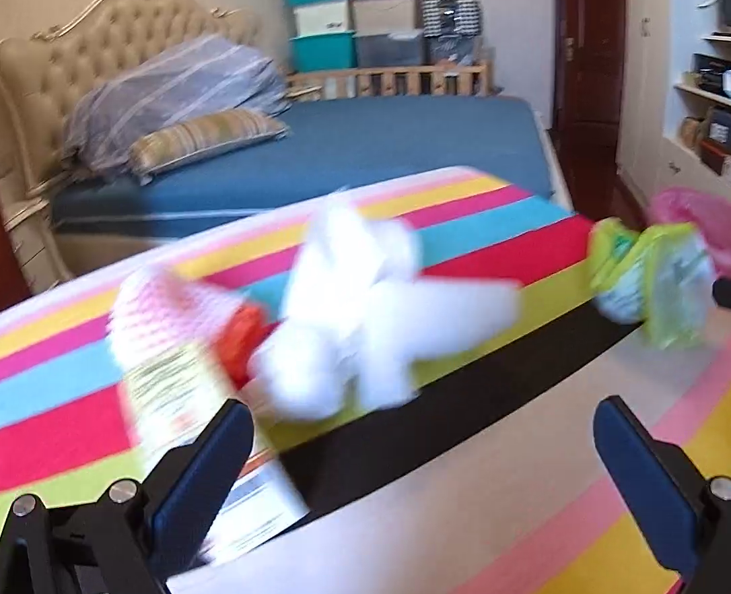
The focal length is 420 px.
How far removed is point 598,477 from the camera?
16.6 centimetres

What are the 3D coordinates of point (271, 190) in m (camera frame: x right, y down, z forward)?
(-0.246, -0.270, 1.025)

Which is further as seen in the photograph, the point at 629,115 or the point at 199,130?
the point at 629,115

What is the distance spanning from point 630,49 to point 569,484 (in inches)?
118.71

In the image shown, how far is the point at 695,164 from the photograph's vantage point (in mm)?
1250

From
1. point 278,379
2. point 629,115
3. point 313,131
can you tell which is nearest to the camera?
point 278,379

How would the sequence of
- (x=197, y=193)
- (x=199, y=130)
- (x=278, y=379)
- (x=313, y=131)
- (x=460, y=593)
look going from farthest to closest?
(x=313, y=131) > (x=199, y=130) > (x=197, y=193) > (x=278, y=379) > (x=460, y=593)

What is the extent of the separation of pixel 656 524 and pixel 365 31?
3.580 meters

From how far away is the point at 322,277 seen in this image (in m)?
0.211

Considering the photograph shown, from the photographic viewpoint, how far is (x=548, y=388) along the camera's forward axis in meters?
0.219

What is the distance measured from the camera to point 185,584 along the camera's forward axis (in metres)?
0.144

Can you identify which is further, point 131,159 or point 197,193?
point 131,159

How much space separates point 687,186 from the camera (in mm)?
1344

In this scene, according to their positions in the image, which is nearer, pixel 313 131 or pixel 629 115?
pixel 313 131

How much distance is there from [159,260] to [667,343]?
466mm

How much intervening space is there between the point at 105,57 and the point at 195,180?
1.229 metres

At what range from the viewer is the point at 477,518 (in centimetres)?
16.3

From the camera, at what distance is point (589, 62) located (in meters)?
2.880

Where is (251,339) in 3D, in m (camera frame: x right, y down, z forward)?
(-0.078, 0.029, 0.273)

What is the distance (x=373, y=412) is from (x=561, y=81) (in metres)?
3.931

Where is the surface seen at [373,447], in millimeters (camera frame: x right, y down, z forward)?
(3, 77, 204)

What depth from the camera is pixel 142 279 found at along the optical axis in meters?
0.258

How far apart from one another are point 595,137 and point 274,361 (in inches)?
156.92
